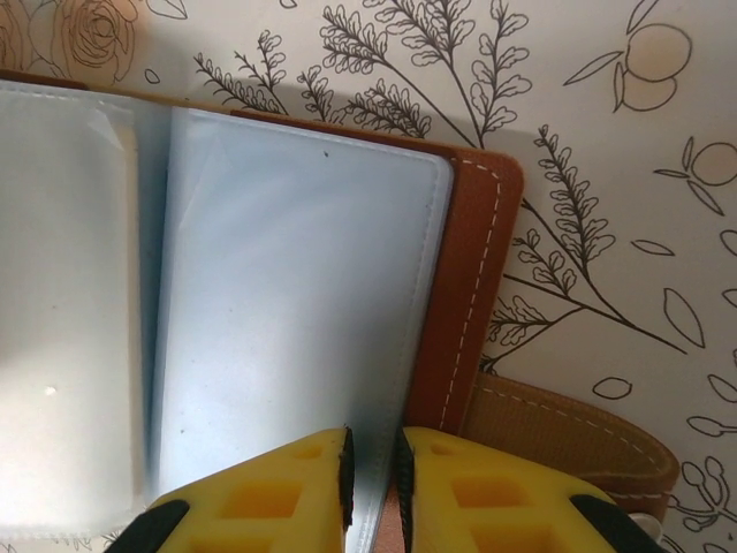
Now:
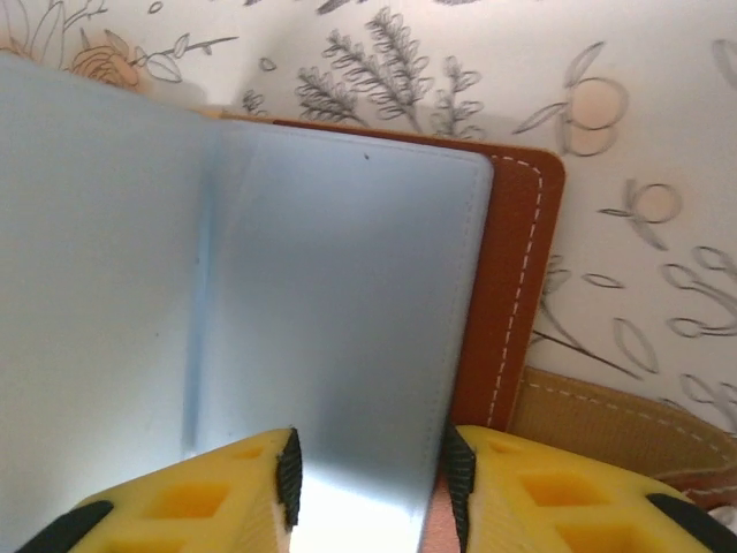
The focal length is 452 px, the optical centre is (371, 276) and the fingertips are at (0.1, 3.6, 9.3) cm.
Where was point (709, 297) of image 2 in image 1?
out of view
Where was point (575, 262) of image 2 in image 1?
[622, 227]
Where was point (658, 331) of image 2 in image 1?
[708, 302]
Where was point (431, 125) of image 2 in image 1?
[471, 73]
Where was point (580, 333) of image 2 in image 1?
[624, 304]
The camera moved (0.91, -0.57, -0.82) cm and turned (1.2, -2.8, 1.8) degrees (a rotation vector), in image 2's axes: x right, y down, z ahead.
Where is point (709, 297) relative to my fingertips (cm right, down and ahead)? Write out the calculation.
Same point in image 1: out of view, so can't triangulate
Depth ~ 7.6 cm
Right of the camera = (x - centre x) * depth / focal length = (709 - 371) * 7.6 / 452 = 5.7 cm
Down from the camera = (y - centre y) * depth / focal length = (297 - 276) * 7.6 / 452 = 0.4 cm
From the fingertips = (right, down, depth) - fingertips = (5.7, 0.4, 7.6) - (0.1, 3.6, 9.3) = (5.6, -3.2, -1.7) cm
Would the fingertips close on that exact spot? no
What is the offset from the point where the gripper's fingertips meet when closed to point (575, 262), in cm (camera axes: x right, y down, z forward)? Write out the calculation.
Same point in image 1: (622, 227)
Lens distortion: small
With the camera's turn undone = (622, 227) rotated by (-1.2, 2.8, -1.8) degrees = (650, 227)
Shift in x = 650 - 575 = 75 px
Pixels from centre = 650 - 371 = 279 px
Depth = (focal length * move right - pixels from centre * move ahead) / shift = (452 * 0.91 - 279 * (-0.82)) / 75 = (411.32 - (-228.78)) / 75 = 640.1 / 75 = 8.5 cm
Right of the camera = (x - centre x) * depth / focal length = (575 - 371) * 8.5 / 452 = 3.8 cm
Down from the camera = (y - centre y) * depth / focal length = (262 - 276) * 8.5 / 452 = -0.3 cm
From the fingertips = (right, down, depth) - fingertips = (3.8, -0.3, 8.5) - (0.1, 3.6, 9.3) = (3.7, -3.9, -0.8) cm
Would the fingertips close on that exact spot? no
